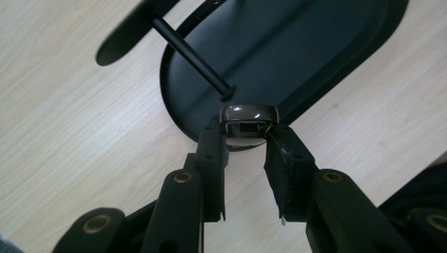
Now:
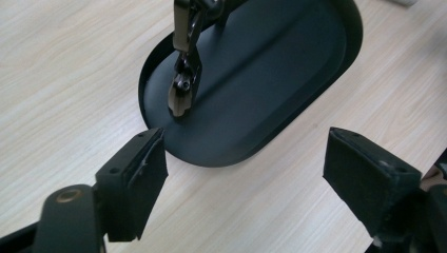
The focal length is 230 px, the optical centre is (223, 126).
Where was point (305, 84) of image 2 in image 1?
[330, 61]
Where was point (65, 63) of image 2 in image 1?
[88, 48]
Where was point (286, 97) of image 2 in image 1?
[308, 76]
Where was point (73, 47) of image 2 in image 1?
[93, 31]
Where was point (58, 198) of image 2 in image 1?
on the gripper
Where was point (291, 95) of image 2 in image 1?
[314, 73]
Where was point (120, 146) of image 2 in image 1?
[148, 127]
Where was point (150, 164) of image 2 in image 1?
on the gripper
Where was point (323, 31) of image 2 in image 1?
out of view
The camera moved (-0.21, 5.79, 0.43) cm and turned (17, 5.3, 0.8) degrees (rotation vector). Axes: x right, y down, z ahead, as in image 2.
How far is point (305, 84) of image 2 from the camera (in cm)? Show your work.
Same point in image 1: (330, 61)
Lens distortion: small
With the camera's turn undone = (330, 61) rotated by (-17, -5.3, -0.8) degrees = (301, 131)
Shift in y = 131 - 84 = 47 px
Pixels from centre = 131 - 126 = 5 px
Depth = (focal length · move down - pixels from centre · move ahead) / shift = (230 · 5.79 - 5 · 0.43) / 47 = (1331.7 - 2.15) / 47 = 1329.55 / 47 = 28.3 cm
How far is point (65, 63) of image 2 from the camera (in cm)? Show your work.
Same point in image 1: (88, 48)
Lens distortion: small
With the camera's turn undone = (88, 48) rotated by (-17, -5.3, -0.8) degrees = (65, 119)
Shift in y = 119 - 63 = 56 px
Pixels from centre = 119 - 126 = -7 px
Depth = (focal length · move down - pixels from centre · move ahead) / shift = (230 · 5.79 - (-7) · 0.43) / 56 = (1331.7 - (-3.01)) / 56 = 1334.71 / 56 = 23.8 cm
